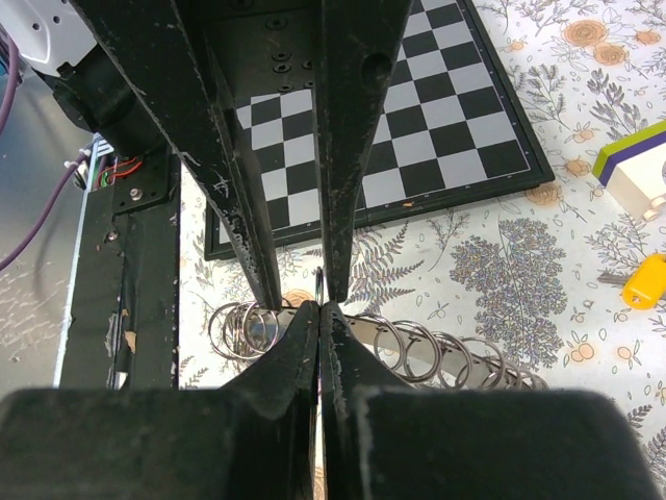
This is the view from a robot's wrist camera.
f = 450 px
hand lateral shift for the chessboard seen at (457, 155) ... right: 12.2 cm
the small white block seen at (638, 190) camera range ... 33.8 cm
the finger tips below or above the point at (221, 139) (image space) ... below
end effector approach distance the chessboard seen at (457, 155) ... 24.7 cm
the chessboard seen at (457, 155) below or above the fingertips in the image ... above
